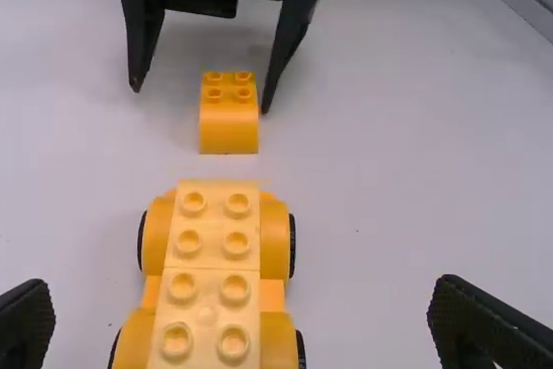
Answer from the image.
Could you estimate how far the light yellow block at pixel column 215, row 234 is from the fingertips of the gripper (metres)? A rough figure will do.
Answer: Around 0.05 metres.
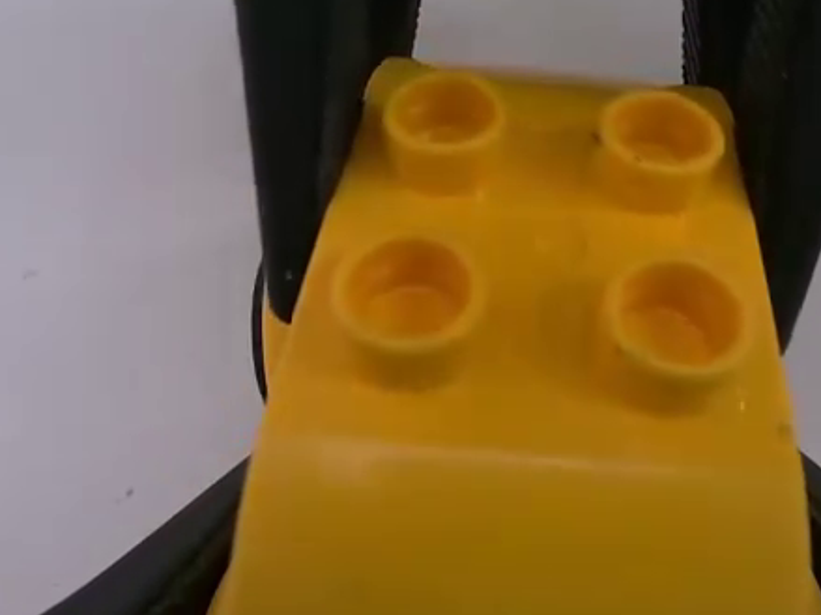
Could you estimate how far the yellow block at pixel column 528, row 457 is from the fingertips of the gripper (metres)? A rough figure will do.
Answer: Around 0.05 metres.
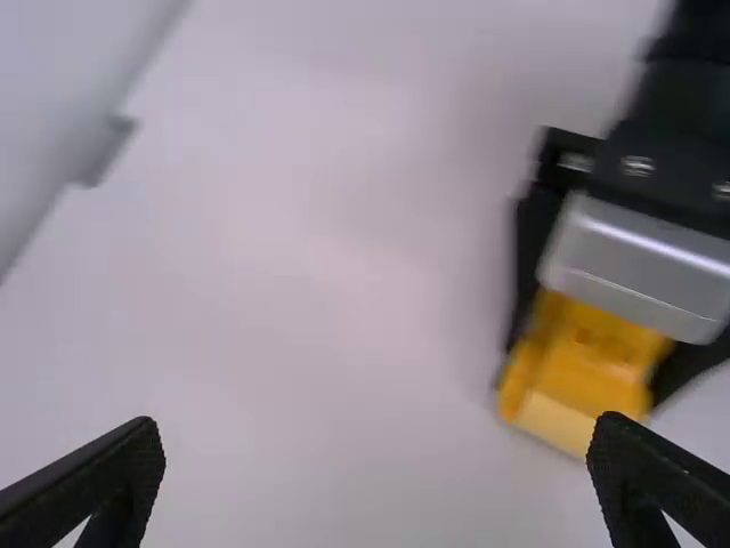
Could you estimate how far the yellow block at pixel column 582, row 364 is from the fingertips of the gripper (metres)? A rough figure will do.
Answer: Around 0.13 metres.
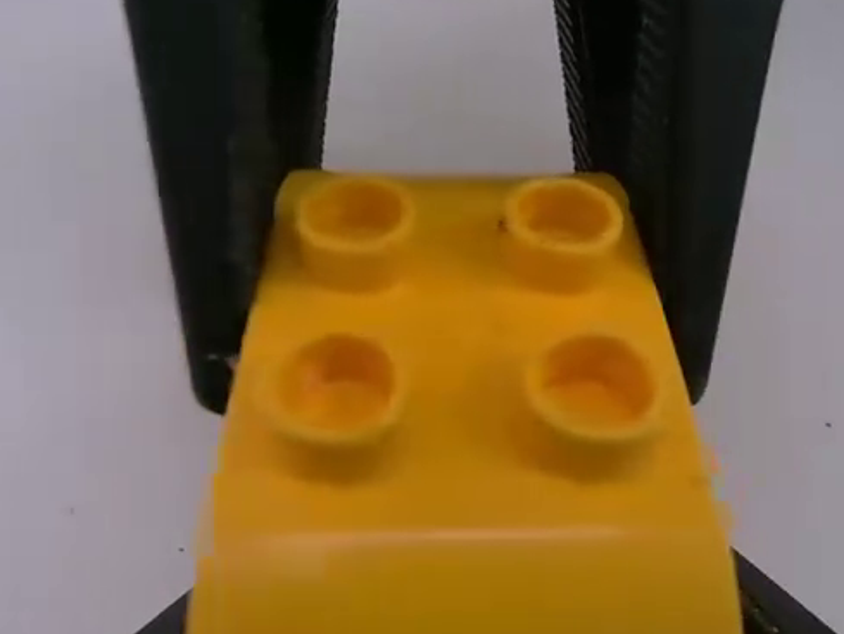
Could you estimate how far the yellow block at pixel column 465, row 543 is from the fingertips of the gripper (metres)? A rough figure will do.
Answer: Around 0.06 metres.
